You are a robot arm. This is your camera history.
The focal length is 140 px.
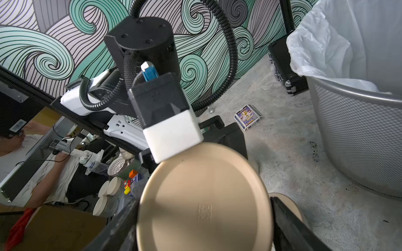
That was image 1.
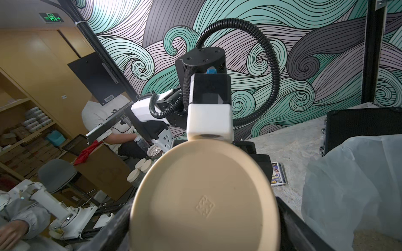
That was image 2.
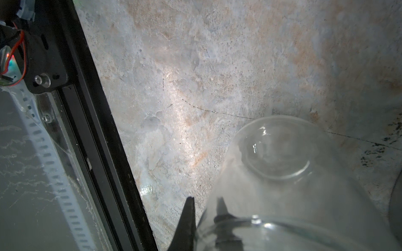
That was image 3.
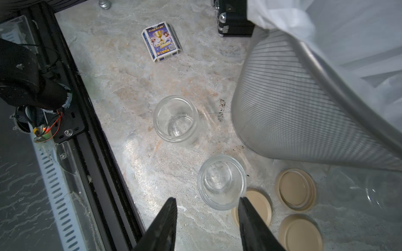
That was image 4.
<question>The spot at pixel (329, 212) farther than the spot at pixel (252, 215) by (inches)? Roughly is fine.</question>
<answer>9 inches</answer>
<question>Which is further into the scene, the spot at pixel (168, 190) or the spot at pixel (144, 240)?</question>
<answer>The spot at pixel (168, 190)</answer>
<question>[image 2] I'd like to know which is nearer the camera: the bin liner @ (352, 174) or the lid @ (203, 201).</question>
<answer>The lid</answer>
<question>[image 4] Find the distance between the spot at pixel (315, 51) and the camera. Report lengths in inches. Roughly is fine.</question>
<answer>3 inches</answer>
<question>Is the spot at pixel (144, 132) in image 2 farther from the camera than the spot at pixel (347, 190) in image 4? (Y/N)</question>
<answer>Y</answer>
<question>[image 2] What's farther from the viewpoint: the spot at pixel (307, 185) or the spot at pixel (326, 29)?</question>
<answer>The spot at pixel (326, 29)</answer>
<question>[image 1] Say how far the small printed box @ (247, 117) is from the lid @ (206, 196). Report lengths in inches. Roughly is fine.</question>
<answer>20 inches</answer>
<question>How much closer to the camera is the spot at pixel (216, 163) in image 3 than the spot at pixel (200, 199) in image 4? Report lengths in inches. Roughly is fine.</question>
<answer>6 inches</answer>
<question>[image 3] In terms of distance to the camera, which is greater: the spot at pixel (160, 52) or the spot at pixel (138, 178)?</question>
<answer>The spot at pixel (138, 178)</answer>
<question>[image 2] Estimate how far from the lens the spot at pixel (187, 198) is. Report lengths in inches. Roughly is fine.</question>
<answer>3 inches</answer>
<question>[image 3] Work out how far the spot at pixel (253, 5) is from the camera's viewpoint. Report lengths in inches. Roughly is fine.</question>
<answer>5 inches</answer>
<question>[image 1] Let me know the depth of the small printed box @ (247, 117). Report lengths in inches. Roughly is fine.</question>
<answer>22 inches</answer>
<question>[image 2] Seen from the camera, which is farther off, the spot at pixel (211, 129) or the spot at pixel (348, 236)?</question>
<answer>The spot at pixel (348, 236)</answer>
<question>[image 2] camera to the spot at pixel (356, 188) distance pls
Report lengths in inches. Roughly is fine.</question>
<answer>9 inches</answer>
